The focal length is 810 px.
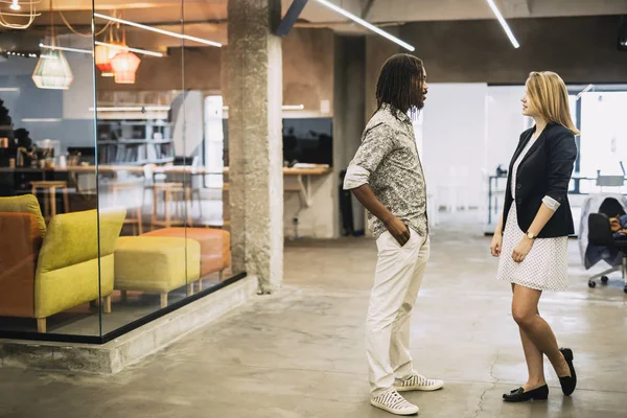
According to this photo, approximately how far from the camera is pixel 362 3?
11148 mm

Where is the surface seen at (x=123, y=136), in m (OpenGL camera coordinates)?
(-1.52, 0.58, -6.48)

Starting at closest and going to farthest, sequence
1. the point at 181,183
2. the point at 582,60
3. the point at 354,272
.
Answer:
the point at 181,183 → the point at 354,272 → the point at 582,60

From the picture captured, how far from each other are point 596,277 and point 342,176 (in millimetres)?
5403

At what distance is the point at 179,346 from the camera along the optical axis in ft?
17.9

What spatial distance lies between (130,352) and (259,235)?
2513mm

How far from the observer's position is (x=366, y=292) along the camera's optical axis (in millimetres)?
7555

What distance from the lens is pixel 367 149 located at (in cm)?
392

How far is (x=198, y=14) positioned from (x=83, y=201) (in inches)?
93.1

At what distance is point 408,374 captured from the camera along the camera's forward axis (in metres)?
4.35

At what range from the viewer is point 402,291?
397cm

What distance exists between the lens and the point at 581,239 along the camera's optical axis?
27.4 feet

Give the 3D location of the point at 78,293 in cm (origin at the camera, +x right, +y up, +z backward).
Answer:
(-150, -54, -518)

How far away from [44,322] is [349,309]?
2536 millimetres

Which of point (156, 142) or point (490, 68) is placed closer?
point (156, 142)

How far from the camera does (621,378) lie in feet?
15.2

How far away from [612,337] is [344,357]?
199 cm

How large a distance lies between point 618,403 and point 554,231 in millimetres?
1013

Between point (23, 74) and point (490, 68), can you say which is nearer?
point (23, 74)

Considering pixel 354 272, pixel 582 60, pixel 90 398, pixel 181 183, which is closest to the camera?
pixel 90 398

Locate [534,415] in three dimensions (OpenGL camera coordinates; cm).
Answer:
(109, -102, -399)

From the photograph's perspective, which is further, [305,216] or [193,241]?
[305,216]

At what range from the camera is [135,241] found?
5848mm
